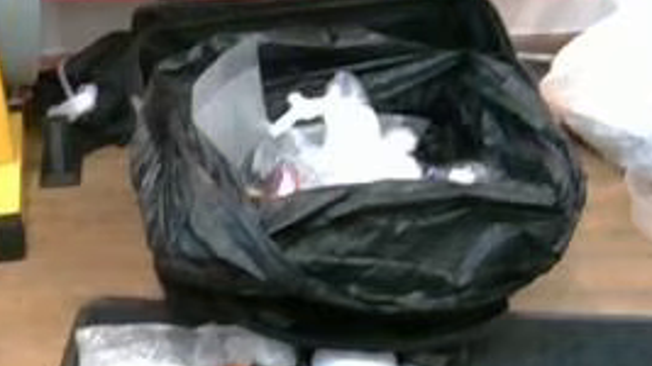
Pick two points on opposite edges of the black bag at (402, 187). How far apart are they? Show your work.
Real size ≈ 47.9 cm
Edge pixels: (137, 187), (582, 187)
Apparent size = 582 - 137 = 445 px
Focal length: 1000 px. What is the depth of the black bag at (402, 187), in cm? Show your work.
Distance from the camera = focal length · real size / apparent size = 1000 · 47.9 / 445 = 107.6 cm
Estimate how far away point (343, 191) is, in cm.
106.8
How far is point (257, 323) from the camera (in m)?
1.13
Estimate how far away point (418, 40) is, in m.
1.25
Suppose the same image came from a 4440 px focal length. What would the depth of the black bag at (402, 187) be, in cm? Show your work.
Distance from the camera = focal length · real size / apparent size = 4440 · 47.9 / 445 = 477.9 cm
